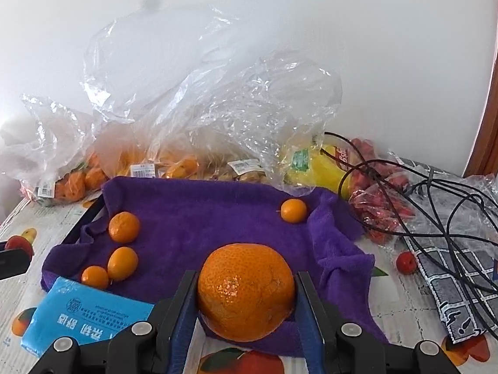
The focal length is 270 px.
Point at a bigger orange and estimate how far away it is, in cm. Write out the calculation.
Pixel: (245, 282)
Edges: (197, 292), (295, 292)
Span in pixels = 295 − 197 = 98 px
Actual span ≈ 3.9 cm
Distance = focal length × actual span / span in pixels = 270 × 3.9 / 98 = 10.7 cm
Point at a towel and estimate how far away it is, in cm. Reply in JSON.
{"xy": [187, 219], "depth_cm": 36.4}
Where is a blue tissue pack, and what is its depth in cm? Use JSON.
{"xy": [84, 313], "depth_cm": 18.4}
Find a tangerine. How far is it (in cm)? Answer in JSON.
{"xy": [123, 226], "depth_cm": 31.3}
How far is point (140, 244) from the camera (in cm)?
32.8
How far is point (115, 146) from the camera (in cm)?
35.6
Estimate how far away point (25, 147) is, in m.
0.304
